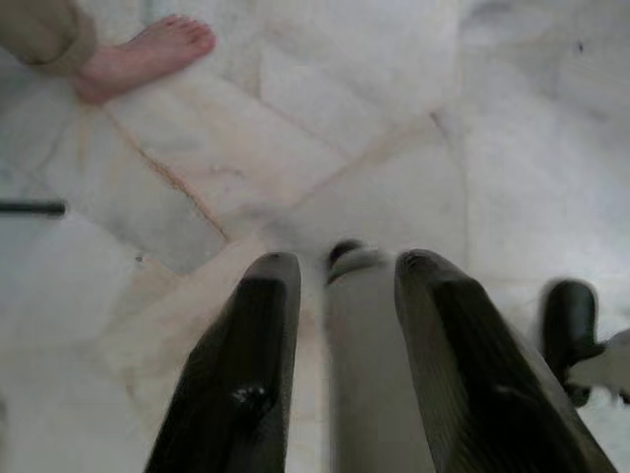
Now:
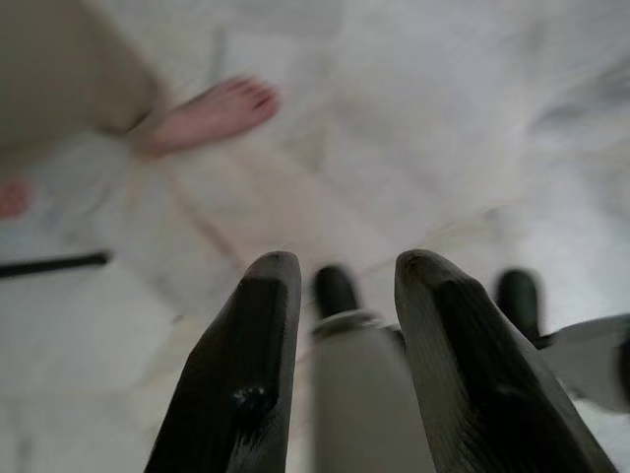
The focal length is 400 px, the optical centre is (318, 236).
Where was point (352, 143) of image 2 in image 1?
[288, 64]
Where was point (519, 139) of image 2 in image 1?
[450, 39]
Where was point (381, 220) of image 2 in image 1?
[326, 134]
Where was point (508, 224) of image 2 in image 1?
[451, 121]
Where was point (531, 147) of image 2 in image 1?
[462, 45]
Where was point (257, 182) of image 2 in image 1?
[200, 114]
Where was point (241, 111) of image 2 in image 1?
[175, 46]
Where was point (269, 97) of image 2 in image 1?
[202, 32]
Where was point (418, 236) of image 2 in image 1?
[365, 145]
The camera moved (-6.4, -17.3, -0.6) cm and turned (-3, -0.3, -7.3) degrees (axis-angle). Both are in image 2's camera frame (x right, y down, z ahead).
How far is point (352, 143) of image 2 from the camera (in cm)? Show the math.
Same point in image 1: (288, 64)
Lens distortion: small
Without the rotation = (288, 64) rotated by (3, 0.3, 7.3) degrees = (313, 36)
Shift in y = 36 − 143 = -107 px
Pixels from centre = 36 − 236 = -200 px
Depth = (focal length × move down − pixels from centre × move ahead) ÷ shift = (400 × (-17.3) − (-200) × (-0.6)) ÷ (-107) = (-6920 − 120) ÷ (-107) = -7040 ÷ (-107) = 65.8 cm
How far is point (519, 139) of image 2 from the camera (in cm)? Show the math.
Same point in image 1: (450, 39)
Lens distortion: small
Without the rotation = (450, 39) rotated by (3, 0.3, 7.3) degrees = (482, 31)
Shift in y = 31 − 139 = -108 px
Pixels from centre = 31 − 236 = -205 px
Depth = (focal length × move down − pixels from centre × move ahead) ÷ shift = (400 × (-17.3) − (-205) × (-0.6)) ÷ (-108) = (-6920 − 123) ÷ (-108) = -7043 ÷ (-108) = 65.2 cm
